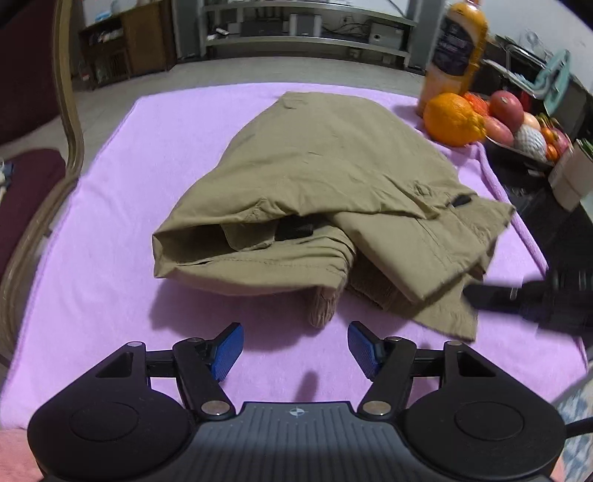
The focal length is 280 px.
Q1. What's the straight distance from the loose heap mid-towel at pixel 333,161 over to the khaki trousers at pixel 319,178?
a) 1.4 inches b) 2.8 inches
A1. a)

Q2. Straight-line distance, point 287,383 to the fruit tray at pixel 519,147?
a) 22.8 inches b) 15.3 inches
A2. a)

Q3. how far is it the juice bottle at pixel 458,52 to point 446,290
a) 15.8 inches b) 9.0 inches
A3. a)

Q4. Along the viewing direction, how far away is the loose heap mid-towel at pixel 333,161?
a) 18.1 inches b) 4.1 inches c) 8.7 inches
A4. c)

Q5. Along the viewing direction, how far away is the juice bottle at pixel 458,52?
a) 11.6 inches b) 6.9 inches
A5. a)

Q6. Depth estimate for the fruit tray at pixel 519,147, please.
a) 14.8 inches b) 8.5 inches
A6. a)

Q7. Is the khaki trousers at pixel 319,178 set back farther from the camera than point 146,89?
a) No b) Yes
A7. a)

